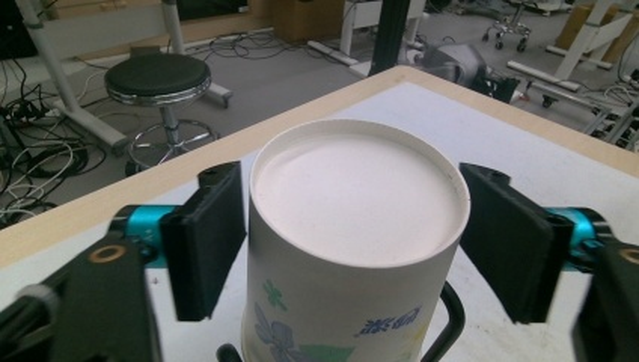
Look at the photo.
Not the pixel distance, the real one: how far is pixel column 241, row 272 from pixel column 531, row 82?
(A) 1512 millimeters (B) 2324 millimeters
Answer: (B)
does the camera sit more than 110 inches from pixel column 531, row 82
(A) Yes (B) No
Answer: (B)
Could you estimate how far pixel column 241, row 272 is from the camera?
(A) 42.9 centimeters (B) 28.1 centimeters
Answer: (B)
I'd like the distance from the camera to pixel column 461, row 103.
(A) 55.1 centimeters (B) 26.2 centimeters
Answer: (A)
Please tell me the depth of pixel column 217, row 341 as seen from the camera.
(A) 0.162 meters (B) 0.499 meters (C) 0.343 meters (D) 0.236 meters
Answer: (D)
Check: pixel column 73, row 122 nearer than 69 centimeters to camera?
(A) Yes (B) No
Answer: (B)
